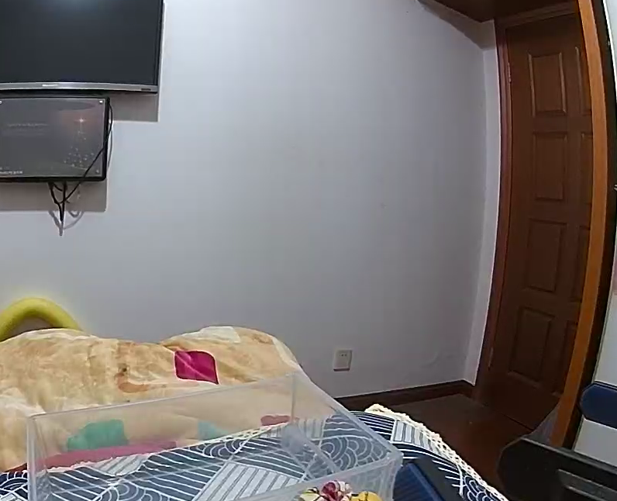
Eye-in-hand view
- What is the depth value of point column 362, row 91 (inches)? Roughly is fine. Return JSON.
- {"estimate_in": 79}
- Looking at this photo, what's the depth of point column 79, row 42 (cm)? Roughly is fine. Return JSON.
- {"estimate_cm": 136}
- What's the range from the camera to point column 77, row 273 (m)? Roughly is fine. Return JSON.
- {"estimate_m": 1.50}
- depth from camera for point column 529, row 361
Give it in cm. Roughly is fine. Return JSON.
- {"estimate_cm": 215}
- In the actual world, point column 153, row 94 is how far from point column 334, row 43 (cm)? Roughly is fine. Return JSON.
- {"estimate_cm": 82}
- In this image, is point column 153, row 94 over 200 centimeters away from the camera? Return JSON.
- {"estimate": false}
